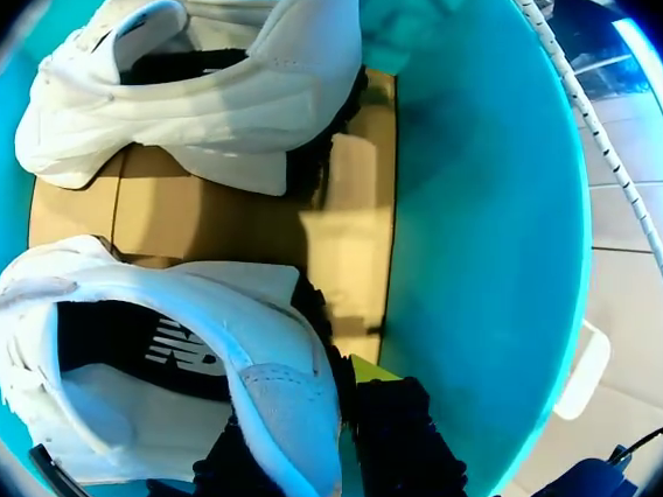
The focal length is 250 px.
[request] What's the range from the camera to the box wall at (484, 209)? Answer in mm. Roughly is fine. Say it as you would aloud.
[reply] ninety-two millimetres
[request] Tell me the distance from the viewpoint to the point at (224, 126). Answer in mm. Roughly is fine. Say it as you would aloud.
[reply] eighty-two millimetres
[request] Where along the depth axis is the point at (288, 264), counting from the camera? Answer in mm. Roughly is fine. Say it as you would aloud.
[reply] one hundred fifty-nine millimetres
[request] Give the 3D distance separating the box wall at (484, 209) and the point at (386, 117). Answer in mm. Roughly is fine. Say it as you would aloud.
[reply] one hundred twenty-one millimetres
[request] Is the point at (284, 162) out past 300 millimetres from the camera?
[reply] no
